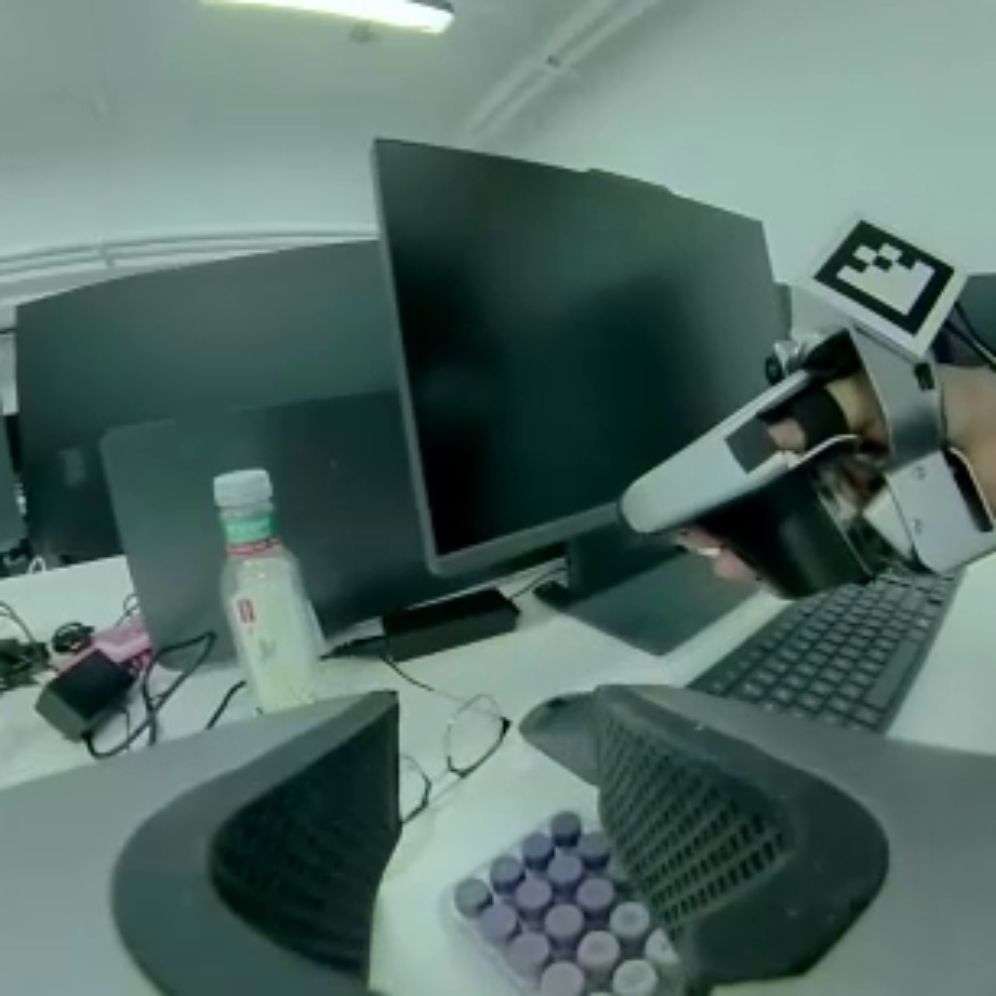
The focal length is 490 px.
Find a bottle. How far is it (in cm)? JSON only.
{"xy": [274, 627], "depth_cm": 33.5}
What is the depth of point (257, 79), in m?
2.567
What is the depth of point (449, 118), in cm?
339.9
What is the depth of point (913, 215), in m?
1.397
